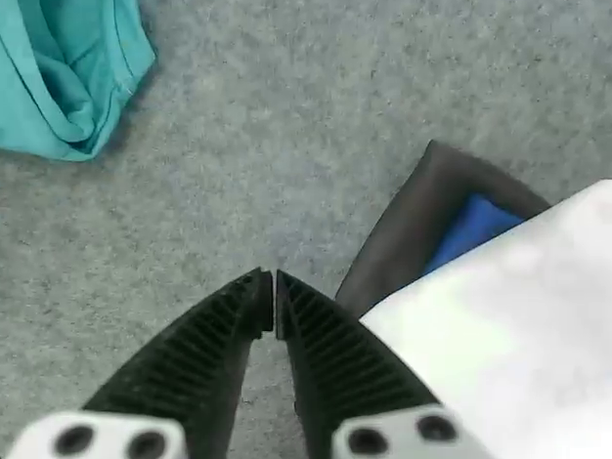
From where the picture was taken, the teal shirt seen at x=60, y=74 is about 18.5 cm away.
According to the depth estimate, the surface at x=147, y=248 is 21.7 cm from the camera.
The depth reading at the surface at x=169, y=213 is 21.2 cm.
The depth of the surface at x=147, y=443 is 7.3 cm.
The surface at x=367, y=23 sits 19.5 cm from the camera.
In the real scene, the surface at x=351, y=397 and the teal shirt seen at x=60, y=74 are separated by 17.9 cm, point to point.
